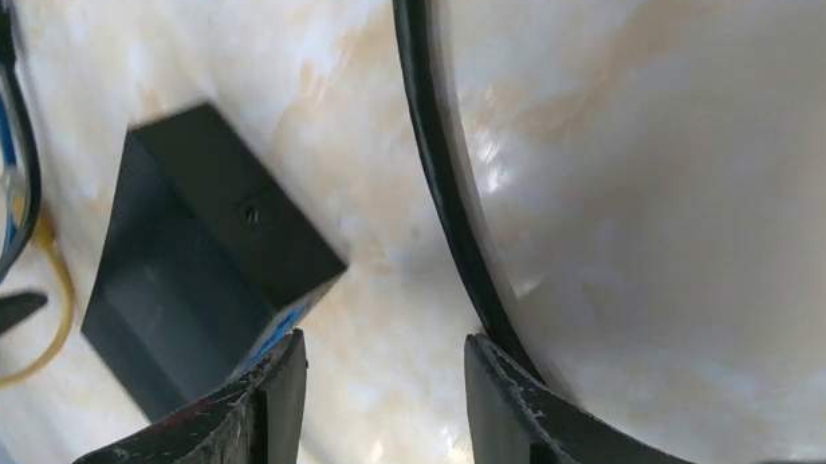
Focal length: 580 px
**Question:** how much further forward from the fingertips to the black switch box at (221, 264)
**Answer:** That'd be 2.1 cm.

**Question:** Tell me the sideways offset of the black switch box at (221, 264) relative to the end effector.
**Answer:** Probably 4.4 cm left.

